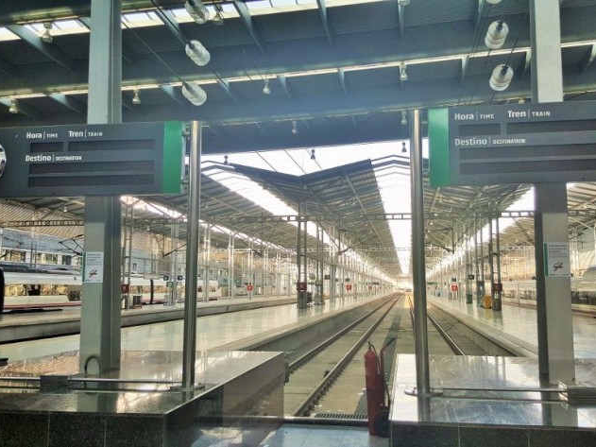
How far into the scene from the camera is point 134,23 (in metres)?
9.60

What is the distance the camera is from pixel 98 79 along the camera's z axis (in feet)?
17.0

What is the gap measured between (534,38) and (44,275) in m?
25.9

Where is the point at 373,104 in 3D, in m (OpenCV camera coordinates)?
(1.75, -2.76, 11.46)

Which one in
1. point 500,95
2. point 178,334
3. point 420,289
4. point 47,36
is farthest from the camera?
point 178,334

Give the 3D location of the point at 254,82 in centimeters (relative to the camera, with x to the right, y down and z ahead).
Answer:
(-101, -330, 1166)

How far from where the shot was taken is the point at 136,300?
109 feet

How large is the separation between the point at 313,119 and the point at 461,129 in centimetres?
943

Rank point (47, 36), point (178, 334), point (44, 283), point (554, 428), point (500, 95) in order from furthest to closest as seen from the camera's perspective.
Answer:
1. point (44, 283)
2. point (178, 334)
3. point (500, 95)
4. point (47, 36)
5. point (554, 428)

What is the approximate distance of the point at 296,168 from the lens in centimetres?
2399

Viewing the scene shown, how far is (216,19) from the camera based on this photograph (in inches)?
316

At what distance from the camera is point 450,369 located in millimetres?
4811

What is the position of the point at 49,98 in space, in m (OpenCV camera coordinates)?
(-5.96, -3.00, 12.09)

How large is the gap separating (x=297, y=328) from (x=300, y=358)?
222 centimetres

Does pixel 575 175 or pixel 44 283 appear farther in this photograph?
pixel 44 283

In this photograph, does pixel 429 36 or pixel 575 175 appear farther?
pixel 429 36

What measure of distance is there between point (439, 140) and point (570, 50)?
7.85m

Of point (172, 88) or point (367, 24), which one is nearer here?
point (367, 24)

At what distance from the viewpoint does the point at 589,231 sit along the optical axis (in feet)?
128

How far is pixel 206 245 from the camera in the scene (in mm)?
34991

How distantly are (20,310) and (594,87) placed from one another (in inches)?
995

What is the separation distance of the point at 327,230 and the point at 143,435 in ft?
124

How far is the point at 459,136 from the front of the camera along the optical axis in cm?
404
